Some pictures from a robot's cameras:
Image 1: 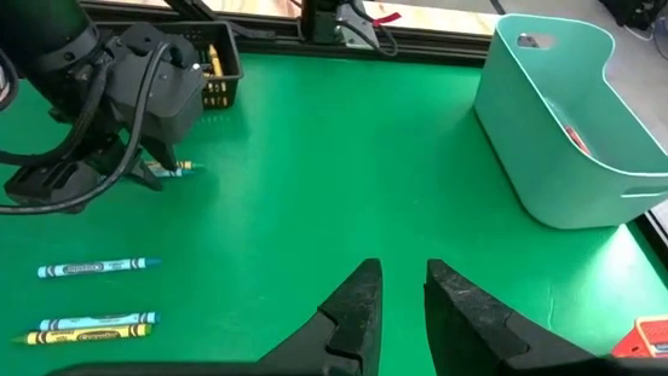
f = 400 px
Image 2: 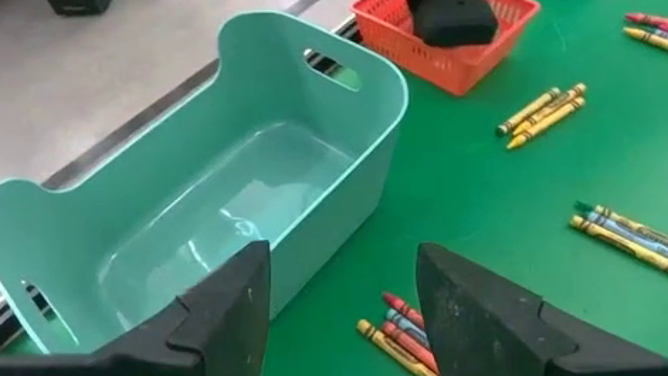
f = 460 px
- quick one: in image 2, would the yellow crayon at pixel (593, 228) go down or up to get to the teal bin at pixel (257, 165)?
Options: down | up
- up
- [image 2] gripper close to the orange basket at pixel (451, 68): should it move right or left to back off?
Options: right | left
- left
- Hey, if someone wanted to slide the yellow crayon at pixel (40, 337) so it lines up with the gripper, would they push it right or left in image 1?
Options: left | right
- right
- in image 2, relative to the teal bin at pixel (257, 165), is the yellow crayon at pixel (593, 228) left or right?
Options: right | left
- right
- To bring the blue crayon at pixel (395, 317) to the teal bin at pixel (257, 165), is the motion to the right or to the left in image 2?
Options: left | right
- left
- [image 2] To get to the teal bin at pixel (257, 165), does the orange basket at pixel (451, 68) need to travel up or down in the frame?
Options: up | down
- down
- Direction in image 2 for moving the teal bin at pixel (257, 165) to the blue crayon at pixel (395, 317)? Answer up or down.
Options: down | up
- down
